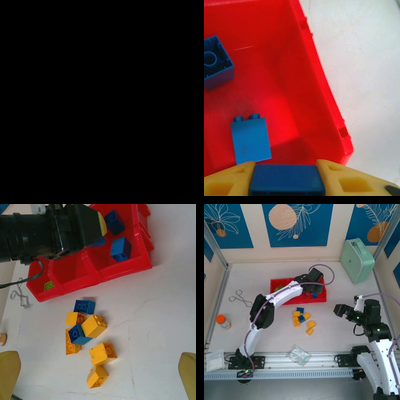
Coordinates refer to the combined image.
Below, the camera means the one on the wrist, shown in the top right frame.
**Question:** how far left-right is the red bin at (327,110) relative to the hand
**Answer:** 3.2 cm to the right

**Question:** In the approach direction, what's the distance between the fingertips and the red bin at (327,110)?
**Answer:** about 5.0 cm

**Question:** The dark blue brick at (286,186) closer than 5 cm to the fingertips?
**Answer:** yes

